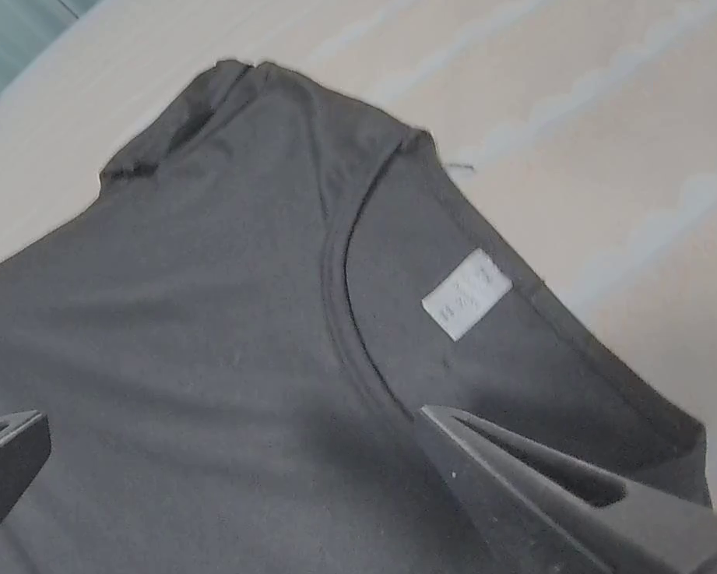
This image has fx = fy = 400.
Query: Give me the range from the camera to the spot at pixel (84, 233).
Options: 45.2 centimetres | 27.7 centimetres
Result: 27.7 centimetres
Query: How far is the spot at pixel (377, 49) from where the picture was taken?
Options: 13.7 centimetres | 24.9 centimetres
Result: 24.9 centimetres
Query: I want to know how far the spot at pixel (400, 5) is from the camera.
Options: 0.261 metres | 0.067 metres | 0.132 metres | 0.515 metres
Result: 0.261 metres
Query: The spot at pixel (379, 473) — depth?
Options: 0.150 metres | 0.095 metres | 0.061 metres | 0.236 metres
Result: 0.150 metres
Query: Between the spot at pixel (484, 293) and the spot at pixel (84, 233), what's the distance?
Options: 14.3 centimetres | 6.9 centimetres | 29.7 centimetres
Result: 29.7 centimetres
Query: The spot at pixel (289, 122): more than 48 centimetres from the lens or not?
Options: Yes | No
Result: No
